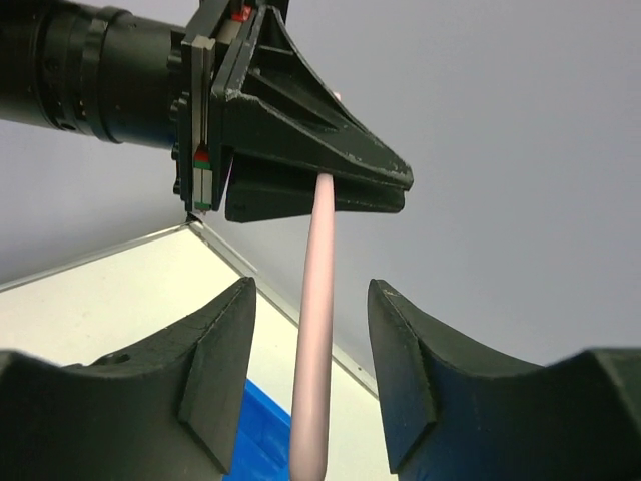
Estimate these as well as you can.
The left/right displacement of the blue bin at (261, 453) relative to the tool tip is 6.6 cm left.
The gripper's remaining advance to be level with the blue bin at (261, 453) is 2.8 cm.
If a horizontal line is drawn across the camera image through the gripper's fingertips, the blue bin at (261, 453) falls below it.
